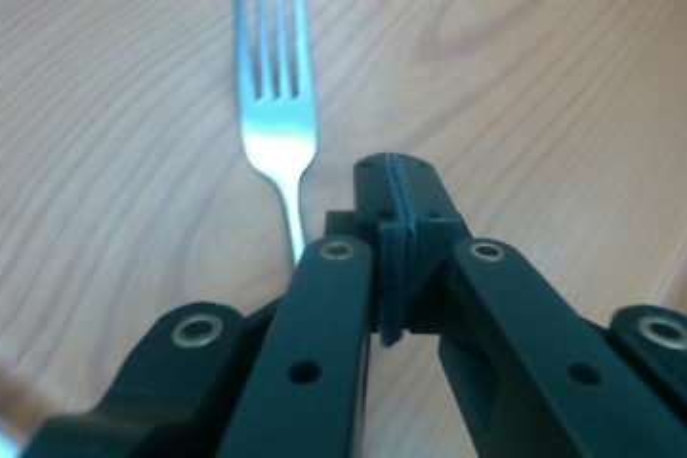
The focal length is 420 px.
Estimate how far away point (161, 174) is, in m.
0.123
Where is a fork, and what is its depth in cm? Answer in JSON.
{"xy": [275, 92], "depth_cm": 13.5}
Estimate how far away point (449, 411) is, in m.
0.138
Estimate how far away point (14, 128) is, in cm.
11.4
